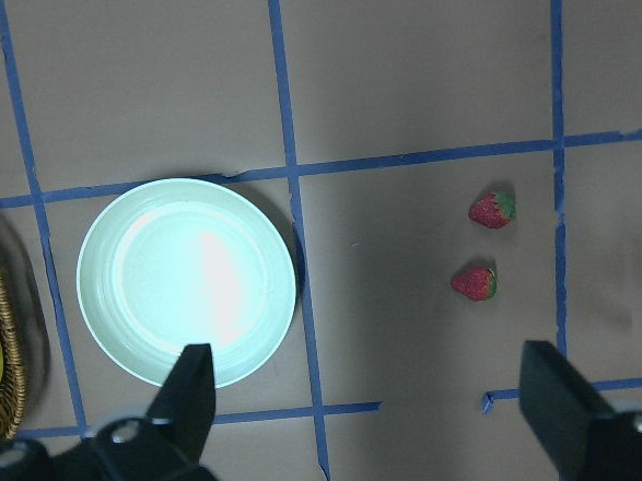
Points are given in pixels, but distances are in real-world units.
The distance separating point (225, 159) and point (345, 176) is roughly 11 centimetres.
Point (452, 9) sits 43 centimetres from the camera.
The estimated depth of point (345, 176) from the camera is 46 centimetres.
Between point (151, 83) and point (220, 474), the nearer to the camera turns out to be point (151, 83).
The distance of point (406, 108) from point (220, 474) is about 40 centimetres.
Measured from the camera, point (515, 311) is 48 centimetres away.
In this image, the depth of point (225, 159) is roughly 46 centimetres.
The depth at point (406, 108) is 45 centimetres.
